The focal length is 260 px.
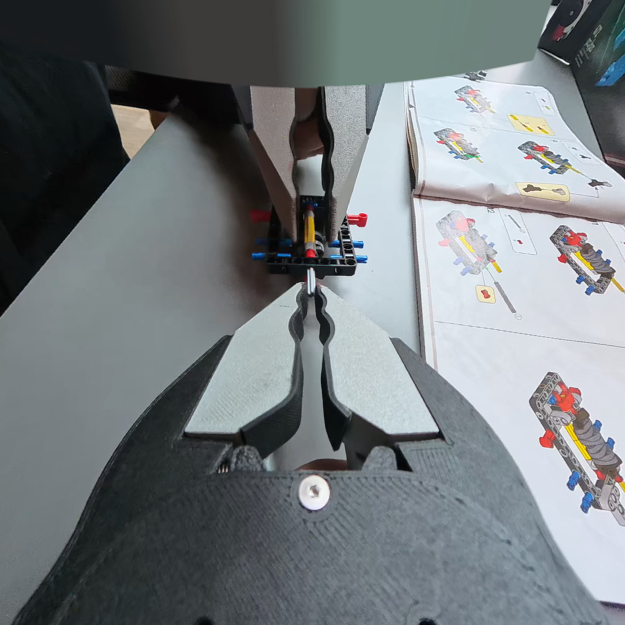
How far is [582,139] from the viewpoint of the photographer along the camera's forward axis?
0.307 m

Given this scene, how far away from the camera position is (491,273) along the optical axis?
205mm

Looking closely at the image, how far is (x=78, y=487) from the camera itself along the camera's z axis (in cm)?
13.3

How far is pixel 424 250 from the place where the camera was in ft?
0.698

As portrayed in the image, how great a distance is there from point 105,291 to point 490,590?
0.771 feet

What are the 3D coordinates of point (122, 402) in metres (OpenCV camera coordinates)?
(-0.111, 0.053, 0.153)

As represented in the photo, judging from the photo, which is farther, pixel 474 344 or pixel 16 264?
pixel 16 264

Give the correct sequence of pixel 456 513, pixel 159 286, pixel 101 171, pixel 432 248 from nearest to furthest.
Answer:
pixel 456 513 < pixel 159 286 < pixel 432 248 < pixel 101 171

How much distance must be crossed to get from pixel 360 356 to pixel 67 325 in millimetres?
198

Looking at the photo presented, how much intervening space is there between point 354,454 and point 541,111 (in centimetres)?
46.5

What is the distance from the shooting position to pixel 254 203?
0.768ft

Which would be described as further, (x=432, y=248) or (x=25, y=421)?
(x=432, y=248)

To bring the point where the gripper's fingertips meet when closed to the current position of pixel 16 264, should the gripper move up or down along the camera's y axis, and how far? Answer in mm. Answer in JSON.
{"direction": "up", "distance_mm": 23}

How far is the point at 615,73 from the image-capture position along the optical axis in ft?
1.021

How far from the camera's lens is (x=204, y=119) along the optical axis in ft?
0.955

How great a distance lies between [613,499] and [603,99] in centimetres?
44.4

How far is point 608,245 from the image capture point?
224mm

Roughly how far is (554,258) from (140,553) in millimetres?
294

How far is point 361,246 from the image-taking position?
184mm

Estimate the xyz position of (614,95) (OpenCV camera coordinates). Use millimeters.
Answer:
(350, -251, 304)

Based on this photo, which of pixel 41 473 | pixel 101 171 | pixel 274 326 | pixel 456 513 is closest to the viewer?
pixel 456 513

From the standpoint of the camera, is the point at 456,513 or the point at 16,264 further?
the point at 16,264

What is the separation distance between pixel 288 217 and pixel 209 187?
132 millimetres

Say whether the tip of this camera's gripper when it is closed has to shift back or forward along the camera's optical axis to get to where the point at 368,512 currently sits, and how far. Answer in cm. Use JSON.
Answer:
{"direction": "back", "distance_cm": 10.5}

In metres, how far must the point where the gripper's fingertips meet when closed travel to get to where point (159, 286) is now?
0.117

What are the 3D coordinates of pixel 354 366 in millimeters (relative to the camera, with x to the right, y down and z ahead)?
(13, 17, 84)

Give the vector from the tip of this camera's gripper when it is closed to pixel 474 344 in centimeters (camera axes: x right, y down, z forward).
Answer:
(11.0, 3.6, 2.4)
